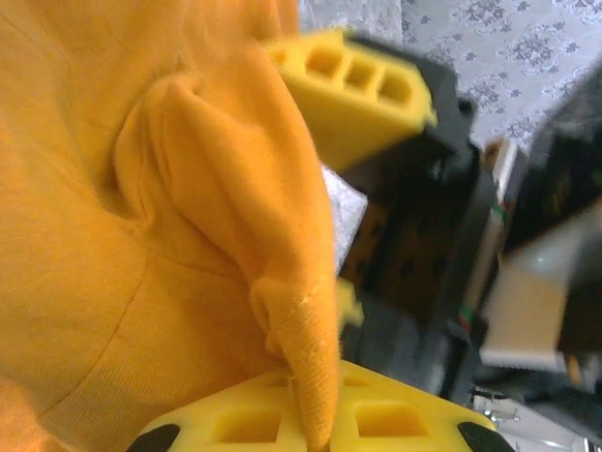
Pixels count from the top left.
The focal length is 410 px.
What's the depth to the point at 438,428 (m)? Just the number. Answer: 0.061
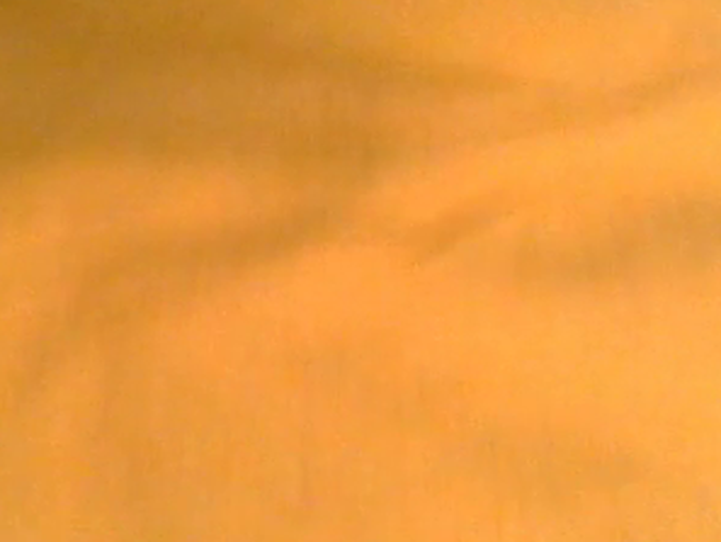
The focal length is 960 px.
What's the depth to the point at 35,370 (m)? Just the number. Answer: 0.134
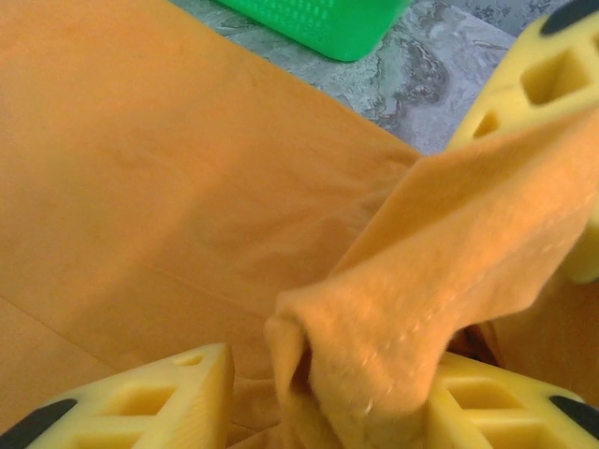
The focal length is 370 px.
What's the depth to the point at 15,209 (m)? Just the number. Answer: 0.197
